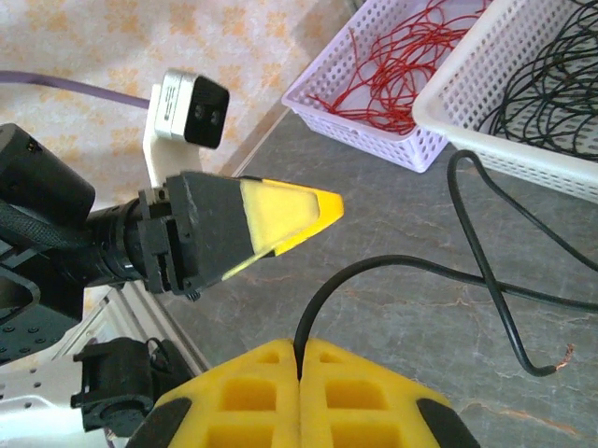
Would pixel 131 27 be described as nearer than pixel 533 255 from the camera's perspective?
No

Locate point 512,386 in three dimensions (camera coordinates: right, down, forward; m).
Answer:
(0.183, 0.145, 0.316)

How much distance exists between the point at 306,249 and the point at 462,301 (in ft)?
0.70

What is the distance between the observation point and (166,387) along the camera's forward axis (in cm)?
42.0

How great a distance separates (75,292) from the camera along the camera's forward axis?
26.0 centimetres

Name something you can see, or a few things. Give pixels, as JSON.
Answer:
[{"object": "loose cable", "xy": [402, 263]}]

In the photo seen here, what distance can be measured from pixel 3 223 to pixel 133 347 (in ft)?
0.82

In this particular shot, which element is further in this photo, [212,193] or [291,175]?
[291,175]

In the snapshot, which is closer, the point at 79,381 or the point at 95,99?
the point at 79,381

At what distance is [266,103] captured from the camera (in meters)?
0.75

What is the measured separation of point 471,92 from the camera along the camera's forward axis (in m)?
0.42

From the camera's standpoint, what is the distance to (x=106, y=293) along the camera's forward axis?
0.69m

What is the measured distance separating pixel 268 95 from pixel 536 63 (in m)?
0.47

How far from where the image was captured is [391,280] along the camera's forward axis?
42.1 cm

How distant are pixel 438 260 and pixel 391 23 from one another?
455mm

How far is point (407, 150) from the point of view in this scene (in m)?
0.43

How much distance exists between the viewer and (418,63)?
566 mm

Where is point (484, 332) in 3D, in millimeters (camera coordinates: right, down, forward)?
(174, 107, 347)
